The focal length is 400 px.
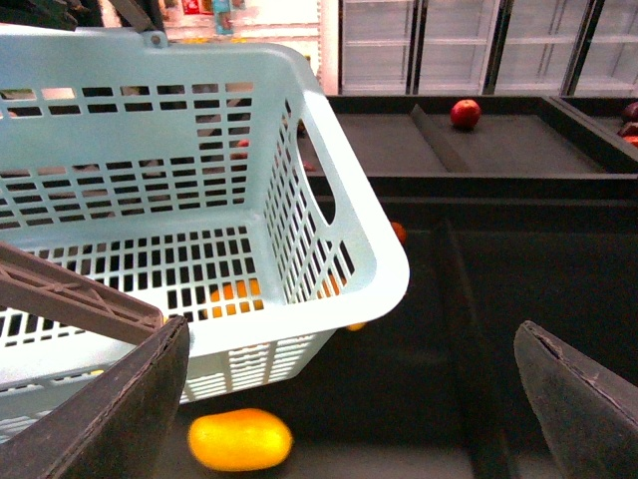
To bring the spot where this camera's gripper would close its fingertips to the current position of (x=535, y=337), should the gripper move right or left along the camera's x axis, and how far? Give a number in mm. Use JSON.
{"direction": "right", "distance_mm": 43}

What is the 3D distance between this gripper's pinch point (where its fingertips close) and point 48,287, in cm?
11.0

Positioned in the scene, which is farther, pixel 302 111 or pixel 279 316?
pixel 302 111

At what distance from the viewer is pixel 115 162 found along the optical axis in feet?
1.271

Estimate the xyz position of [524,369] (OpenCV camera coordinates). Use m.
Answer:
(0.050, 0.030, 0.096)

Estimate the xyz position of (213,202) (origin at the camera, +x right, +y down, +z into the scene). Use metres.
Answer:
(-0.120, -0.048, 0.450)

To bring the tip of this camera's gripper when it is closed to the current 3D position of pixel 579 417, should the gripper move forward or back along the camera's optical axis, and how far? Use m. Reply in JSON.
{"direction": "back", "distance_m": 0.022}

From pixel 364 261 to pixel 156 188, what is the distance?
0.293m

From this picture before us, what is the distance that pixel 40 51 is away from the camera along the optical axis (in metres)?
0.302

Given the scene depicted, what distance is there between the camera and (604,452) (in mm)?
73

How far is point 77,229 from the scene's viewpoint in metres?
0.412

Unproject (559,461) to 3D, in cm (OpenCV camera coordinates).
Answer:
(5.2, 4.7, 8.5)

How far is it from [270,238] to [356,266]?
209 millimetres

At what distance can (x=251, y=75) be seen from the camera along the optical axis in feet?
1.163

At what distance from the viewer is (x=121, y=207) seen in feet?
1.350

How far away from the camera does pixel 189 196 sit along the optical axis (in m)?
0.441

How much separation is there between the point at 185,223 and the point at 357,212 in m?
0.268

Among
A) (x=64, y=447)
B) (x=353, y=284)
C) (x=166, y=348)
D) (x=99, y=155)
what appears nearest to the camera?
(x=64, y=447)

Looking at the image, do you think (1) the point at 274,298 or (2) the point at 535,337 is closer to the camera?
(2) the point at 535,337

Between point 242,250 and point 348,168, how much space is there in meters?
0.207

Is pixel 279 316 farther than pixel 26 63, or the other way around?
pixel 26 63

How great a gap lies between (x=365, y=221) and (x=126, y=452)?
17.9 centimetres

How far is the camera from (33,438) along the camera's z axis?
0.204 ft

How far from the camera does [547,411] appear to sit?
0.087 meters

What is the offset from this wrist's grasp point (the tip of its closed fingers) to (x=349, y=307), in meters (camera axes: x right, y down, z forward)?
(0.006, 0.007, 0.087)

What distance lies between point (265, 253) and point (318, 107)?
181mm

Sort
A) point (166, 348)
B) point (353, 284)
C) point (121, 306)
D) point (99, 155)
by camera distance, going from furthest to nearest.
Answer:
point (99, 155)
point (353, 284)
point (121, 306)
point (166, 348)
